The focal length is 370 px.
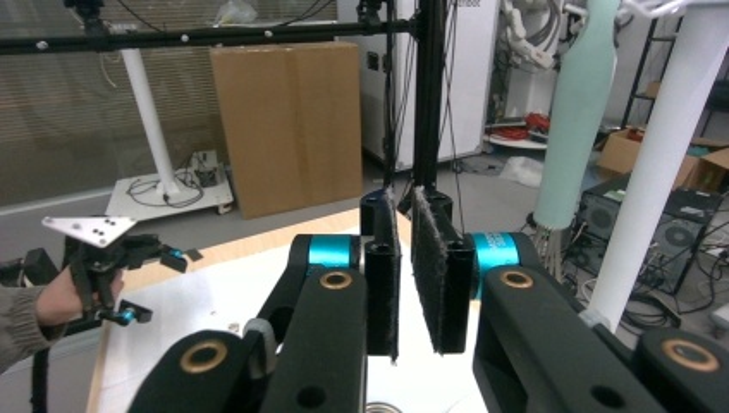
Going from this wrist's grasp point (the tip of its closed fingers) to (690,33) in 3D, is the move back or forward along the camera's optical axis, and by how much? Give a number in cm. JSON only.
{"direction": "forward", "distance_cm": 5.0}

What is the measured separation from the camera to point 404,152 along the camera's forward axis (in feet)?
7.498

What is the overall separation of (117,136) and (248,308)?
2.422 metres

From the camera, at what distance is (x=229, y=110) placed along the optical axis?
1867mm

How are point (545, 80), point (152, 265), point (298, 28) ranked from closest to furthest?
point (152, 265)
point (298, 28)
point (545, 80)

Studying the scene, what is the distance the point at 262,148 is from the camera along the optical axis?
6.604 ft

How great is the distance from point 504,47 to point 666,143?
293.3 centimetres

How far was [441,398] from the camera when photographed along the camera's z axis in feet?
1.449

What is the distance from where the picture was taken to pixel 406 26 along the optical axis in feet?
4.425

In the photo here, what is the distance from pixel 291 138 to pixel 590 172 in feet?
6.503

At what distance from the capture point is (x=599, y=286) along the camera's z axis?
0.773ft

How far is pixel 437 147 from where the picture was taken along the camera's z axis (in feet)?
5.216

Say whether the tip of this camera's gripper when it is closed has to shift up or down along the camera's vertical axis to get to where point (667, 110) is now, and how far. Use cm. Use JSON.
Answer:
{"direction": "up", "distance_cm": 5.4}

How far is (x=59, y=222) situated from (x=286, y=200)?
5.716 ft

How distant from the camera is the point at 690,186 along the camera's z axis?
201.5cm

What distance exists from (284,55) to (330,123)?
42.5 centimetres

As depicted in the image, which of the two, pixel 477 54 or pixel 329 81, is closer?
pixel 329 81

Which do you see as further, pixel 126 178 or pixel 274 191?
pixel 126 178

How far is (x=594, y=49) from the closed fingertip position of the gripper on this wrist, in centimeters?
14.7

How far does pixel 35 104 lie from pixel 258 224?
1530 millimetres

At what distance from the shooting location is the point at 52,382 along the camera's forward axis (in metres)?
1.245

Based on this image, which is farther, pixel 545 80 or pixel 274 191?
pixel 545 80

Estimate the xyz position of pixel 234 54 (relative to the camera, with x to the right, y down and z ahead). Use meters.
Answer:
(-0.612, -0.717, 1.753)

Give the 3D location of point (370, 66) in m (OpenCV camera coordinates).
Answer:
(0.039, -0.880, 2.342)

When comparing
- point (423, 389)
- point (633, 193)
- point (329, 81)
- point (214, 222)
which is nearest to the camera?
point (633, 193)

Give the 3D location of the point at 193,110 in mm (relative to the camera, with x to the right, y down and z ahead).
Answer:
(-1148, -640, 2497)

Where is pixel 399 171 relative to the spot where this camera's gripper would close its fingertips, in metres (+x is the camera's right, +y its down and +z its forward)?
(0.217, -0.233, 2.280)
